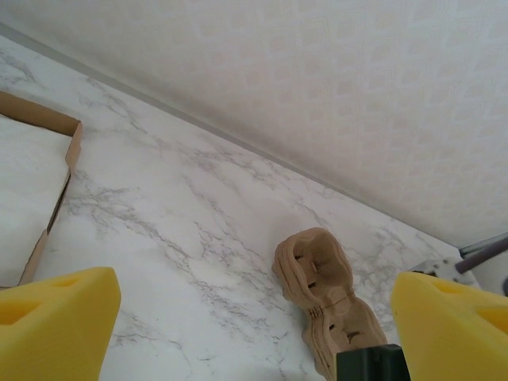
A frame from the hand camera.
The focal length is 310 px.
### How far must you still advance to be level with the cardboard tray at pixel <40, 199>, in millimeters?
roughly 222 mm

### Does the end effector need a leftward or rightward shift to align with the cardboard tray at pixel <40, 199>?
left

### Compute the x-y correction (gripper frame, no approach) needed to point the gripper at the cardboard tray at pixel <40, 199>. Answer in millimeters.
left by 244 mm / down by 108 mm

